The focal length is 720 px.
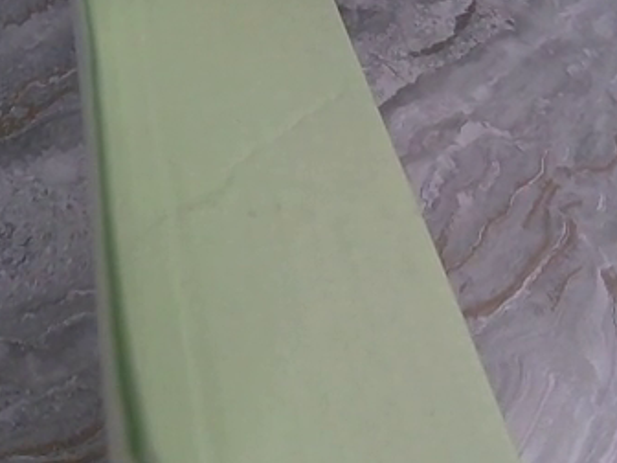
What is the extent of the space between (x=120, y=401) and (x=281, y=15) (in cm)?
6.8

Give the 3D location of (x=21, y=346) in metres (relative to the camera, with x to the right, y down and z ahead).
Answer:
(-0.079, 0.032, 0.200)

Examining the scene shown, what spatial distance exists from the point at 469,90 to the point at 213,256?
0.19m

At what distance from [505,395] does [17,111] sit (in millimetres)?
181

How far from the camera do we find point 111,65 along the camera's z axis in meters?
0.10

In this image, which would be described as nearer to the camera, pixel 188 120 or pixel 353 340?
pixel 353 340

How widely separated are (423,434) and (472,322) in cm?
14.2

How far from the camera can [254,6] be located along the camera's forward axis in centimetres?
11.7

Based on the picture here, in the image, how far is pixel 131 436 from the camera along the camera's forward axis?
0.07 metres

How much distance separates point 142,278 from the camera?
0.08 m

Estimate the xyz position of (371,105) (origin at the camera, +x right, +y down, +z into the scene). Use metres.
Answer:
(0.009, -0.017, 0.103)

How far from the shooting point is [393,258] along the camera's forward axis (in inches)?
3.32

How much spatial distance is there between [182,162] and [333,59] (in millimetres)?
30

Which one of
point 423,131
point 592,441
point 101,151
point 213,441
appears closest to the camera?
point 213,441

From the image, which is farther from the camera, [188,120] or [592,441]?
[592,441]

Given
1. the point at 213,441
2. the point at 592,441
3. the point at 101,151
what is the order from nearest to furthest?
the point at 213,441 → the point at 101,151 → the point at 592,441

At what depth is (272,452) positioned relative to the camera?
0.07m

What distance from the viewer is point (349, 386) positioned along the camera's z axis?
73mm

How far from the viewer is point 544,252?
0.721 ft

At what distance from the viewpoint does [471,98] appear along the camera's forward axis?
254mm

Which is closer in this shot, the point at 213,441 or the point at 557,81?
the point at 213,441

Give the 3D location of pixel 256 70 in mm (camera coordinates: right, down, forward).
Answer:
(-7, -23, 106)

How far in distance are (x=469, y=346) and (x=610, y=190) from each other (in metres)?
0.18
